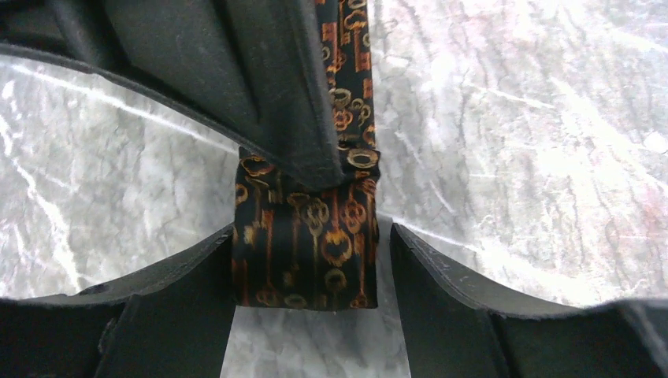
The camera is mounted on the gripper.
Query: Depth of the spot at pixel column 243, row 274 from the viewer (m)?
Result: I'd estimate 0.114 metres.
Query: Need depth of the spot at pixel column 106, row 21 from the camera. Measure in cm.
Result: Somewhere near 8.1 centimetres.
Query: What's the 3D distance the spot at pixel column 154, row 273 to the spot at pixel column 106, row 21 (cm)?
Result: Around 6.3 centimetres.
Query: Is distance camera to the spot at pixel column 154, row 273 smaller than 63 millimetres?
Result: nope
